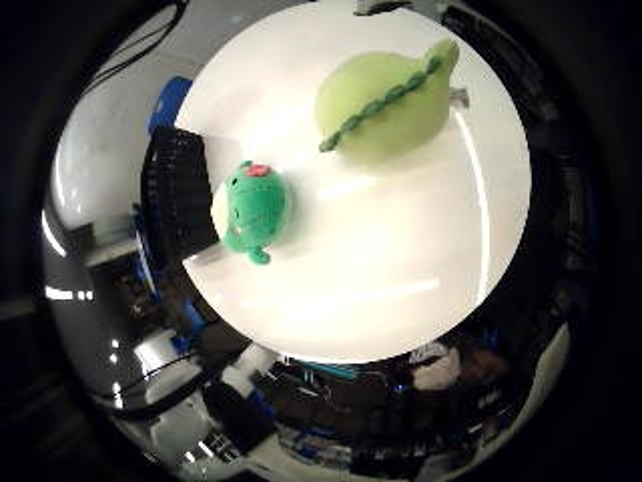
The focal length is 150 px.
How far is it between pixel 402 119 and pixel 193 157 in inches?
16.73

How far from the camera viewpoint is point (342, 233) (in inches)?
8.52

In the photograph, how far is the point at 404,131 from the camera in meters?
0.10

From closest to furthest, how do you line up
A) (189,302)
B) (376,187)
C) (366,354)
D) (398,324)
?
(376,187)
(398,324)
(366,354)
(189,302)

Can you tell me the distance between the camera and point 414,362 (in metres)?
0.69

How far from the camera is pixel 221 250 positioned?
0.34 m

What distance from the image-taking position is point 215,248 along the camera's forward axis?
13.86 inches

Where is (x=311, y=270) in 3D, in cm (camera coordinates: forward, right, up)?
(24.9, -1.0, -5.4)

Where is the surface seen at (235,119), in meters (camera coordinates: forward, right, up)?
(0.247, -0.177, 0.256)

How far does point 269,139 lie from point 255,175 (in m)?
0.11

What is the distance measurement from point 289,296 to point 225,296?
0.801 ft

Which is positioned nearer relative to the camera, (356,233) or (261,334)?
(356,233)

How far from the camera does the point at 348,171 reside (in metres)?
0.19

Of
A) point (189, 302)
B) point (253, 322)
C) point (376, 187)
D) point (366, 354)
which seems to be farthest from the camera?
point (189, 302)

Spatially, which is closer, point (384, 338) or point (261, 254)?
point (261, 254)

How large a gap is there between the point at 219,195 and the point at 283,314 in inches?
10.25

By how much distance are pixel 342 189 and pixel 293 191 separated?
7.7 centimetres

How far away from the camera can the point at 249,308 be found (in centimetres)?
34.7

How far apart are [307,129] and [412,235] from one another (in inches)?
8.47

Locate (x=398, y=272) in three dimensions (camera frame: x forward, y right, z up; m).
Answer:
(0.195, 0.114, -0.048)

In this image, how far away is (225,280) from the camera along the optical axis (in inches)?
14.30

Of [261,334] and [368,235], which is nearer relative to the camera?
[368,235]

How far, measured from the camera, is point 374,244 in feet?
0.66
